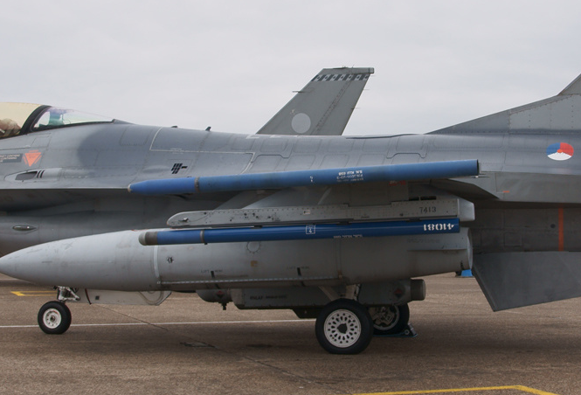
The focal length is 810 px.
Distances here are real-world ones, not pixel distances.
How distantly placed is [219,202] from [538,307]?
24.5ft

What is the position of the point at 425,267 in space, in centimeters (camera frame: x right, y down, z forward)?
(130, 68, 775)

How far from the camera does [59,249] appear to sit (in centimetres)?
850

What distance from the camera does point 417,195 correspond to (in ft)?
25.8

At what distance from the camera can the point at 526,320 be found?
12.0 m

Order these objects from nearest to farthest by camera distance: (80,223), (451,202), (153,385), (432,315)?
(153,385) → (451,202) → (80,223) → (432,315)

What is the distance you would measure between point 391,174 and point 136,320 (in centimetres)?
611

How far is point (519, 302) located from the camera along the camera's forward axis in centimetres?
861

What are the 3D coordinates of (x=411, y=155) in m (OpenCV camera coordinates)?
(1.28, -0.44, 8.53)

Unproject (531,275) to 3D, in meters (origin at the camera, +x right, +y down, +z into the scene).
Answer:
(2.58, 0.84, 8.61)

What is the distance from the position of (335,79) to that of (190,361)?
1410cm

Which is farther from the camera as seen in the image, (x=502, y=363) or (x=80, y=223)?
(x=80, y=223)

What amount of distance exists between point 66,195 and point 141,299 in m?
1.95

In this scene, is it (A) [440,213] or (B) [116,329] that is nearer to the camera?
(A) [440,213]

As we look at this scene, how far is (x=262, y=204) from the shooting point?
320 inches

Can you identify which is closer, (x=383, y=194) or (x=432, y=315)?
(x=383, y=194)

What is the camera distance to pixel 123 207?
31.4 feet

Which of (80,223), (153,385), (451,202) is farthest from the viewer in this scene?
(80,223)

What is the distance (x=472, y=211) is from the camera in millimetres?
7516

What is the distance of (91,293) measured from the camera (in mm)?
8815

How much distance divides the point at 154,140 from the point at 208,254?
84.2 inches

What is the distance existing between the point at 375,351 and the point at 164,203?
2984 mm

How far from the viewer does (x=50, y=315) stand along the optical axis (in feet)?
30.9
